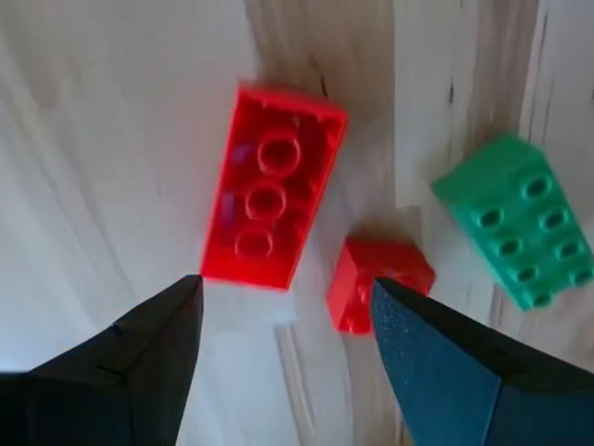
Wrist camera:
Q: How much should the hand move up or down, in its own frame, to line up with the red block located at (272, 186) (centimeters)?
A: 2.5 centimeters up.
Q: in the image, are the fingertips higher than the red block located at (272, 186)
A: No.
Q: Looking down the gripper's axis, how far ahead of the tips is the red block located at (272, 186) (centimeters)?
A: 2.2 centimeters.
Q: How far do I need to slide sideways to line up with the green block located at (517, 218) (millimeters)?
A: 76 millimeters right.
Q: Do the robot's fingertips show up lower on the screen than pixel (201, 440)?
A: No.
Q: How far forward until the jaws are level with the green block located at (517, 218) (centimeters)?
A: 2.9 centimeters.
